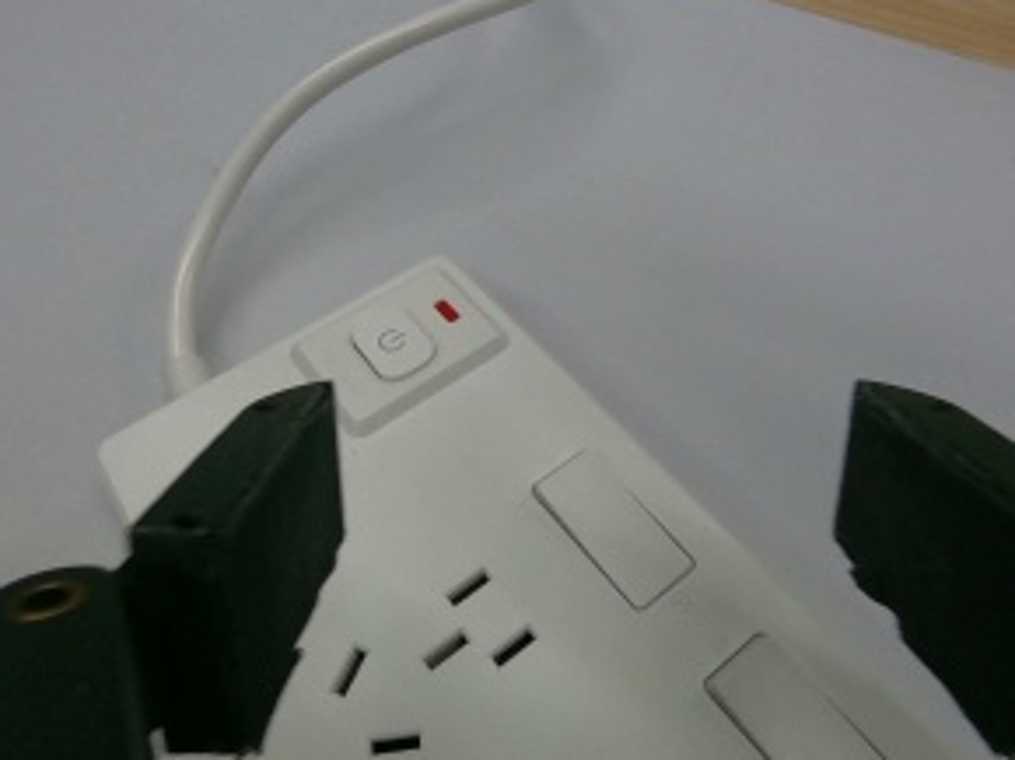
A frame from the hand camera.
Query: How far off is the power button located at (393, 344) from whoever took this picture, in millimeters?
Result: About 157 millimeters
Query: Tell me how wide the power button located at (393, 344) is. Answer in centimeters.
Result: About 1.3 centimeters
